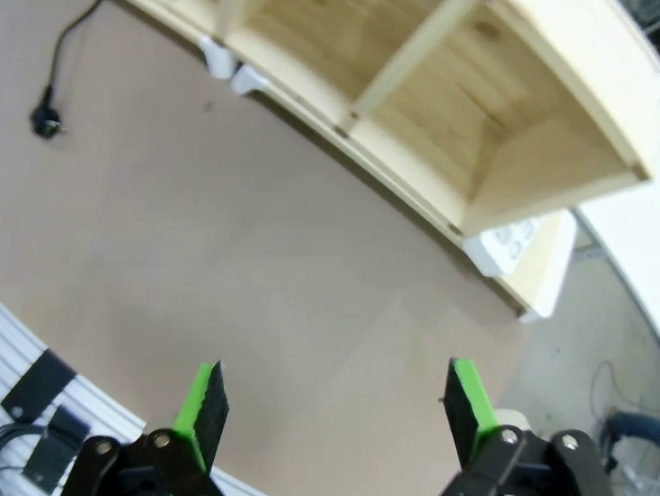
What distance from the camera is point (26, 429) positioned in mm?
433

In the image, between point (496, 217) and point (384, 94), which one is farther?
point (496, 217)

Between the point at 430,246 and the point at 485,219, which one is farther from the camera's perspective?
the point at 430,246

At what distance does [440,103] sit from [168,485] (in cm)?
54.8

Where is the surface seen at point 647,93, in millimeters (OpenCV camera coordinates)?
(299, -148, 278)

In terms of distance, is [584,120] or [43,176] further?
[43,176]

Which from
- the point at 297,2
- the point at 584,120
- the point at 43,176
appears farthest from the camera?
the point at 297,2

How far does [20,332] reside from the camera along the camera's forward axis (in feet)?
1.526

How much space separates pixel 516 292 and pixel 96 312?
554 mm

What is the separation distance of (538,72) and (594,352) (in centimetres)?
213.9

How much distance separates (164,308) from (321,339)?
192mm

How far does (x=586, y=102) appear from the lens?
0.247 metres

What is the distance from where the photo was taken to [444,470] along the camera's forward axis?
1.712ft

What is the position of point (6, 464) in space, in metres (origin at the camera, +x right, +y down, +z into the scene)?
(-0.500, 0.329, 0.411)

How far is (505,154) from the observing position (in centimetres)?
51.4

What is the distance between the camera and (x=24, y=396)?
45.0 cm

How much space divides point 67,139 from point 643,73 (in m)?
0.647

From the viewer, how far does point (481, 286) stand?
23.12 inches

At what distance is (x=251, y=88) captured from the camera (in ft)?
1.574

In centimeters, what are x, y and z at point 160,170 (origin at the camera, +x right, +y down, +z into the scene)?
(-20.4, -9.5, 45.4)

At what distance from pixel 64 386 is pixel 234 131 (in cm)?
44.0

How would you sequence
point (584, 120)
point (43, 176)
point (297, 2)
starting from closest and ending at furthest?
point (584, 120)
point (43, 176)
point (297, 2)

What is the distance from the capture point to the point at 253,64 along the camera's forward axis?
1.464 feet
